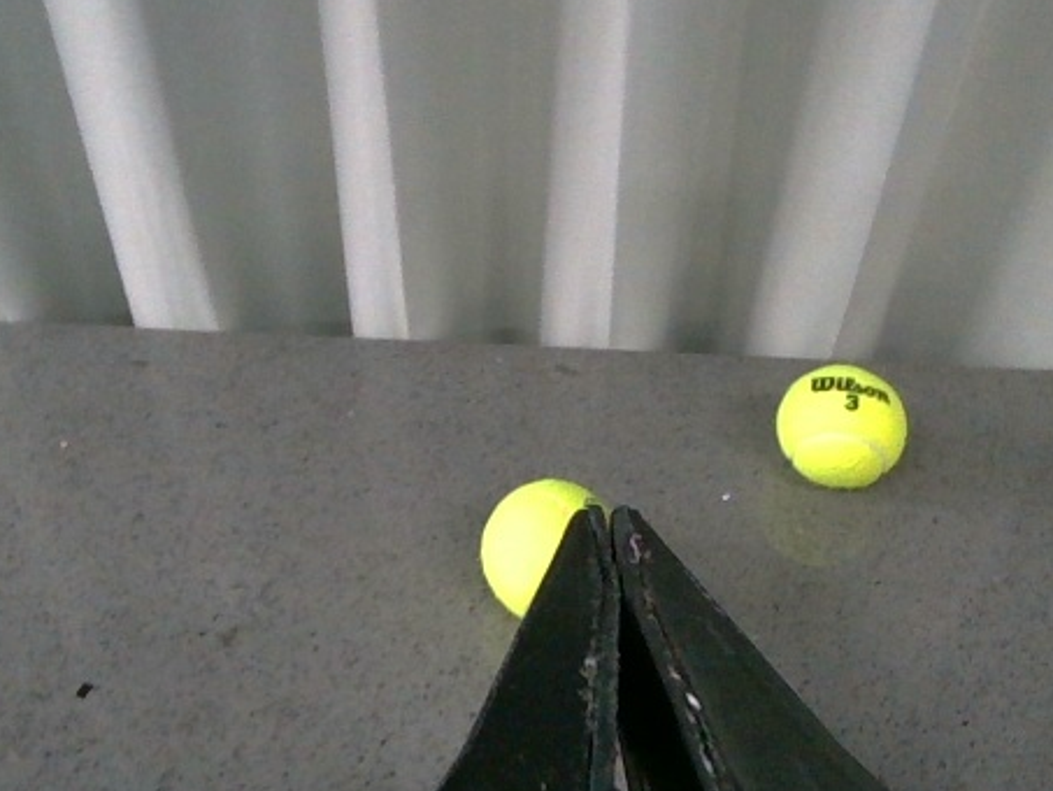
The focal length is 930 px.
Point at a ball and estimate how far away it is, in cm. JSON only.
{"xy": [842, 417], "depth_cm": 49.8}
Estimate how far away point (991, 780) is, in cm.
38.5
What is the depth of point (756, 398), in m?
0.604
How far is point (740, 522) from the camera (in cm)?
50.8
